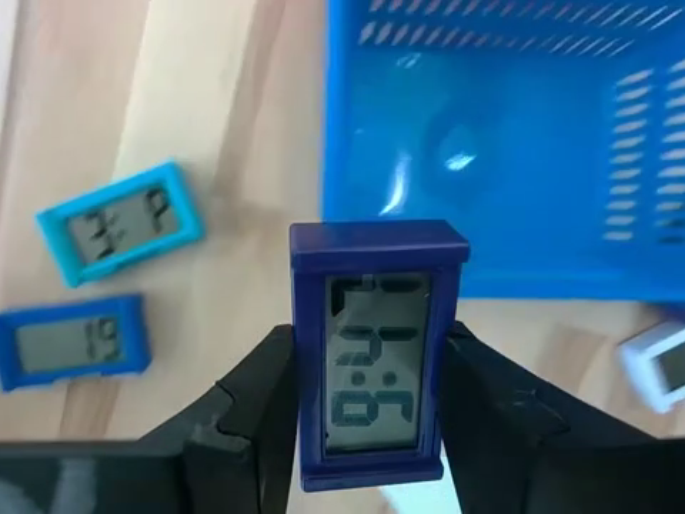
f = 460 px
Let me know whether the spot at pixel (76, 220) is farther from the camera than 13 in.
No.
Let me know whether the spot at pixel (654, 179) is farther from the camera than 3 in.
Yes.
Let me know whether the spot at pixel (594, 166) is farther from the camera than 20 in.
No.
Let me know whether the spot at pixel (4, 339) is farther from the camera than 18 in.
No.
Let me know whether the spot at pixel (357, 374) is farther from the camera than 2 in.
Yes.
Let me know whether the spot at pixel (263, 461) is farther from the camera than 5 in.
No.
